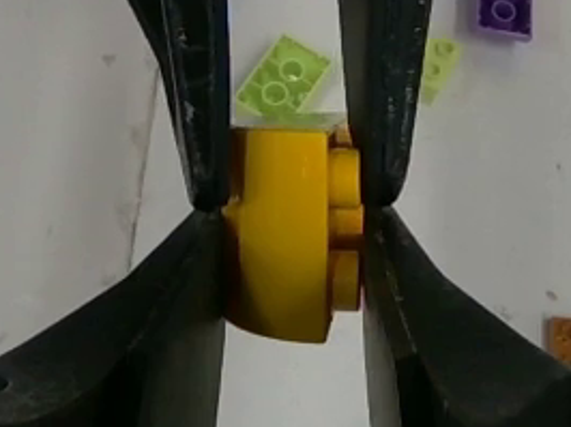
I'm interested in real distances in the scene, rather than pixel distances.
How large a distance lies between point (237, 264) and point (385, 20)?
0.145 feet

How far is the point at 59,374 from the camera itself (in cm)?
8.1

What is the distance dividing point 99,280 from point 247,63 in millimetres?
136

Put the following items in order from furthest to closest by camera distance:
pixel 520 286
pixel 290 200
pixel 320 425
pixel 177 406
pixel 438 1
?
pixel 438 1, pixel 520 286, pixel 320 425, pixel 290 200, pixel 177 406

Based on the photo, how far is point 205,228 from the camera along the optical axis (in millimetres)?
130

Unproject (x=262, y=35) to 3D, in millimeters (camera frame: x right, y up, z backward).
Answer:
(-12, 98, -459)

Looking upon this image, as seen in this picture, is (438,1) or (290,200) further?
(438,1)

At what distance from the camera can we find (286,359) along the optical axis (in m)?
0.41

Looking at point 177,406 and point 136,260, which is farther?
point 136,260

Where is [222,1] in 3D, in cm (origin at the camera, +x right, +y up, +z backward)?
(-0.9, 3.1, -12.1)

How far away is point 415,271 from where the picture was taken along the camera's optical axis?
0.357ft

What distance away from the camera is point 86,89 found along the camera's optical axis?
0.44 metres

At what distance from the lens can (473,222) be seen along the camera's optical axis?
1.419ft

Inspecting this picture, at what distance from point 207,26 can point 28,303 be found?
12.21 inches

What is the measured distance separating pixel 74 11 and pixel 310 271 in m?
0.36

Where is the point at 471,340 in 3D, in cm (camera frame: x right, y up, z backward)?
(1.9, -1.3, -8.8)

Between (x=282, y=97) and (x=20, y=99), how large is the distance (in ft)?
0.44

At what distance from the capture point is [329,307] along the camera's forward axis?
0.440ft

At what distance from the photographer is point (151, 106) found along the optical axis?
17.37 inches

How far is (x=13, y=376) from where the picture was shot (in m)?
0.08

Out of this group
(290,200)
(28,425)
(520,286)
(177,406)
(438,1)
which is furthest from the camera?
(438,1)

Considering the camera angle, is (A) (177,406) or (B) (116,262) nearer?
(A) (177,406)
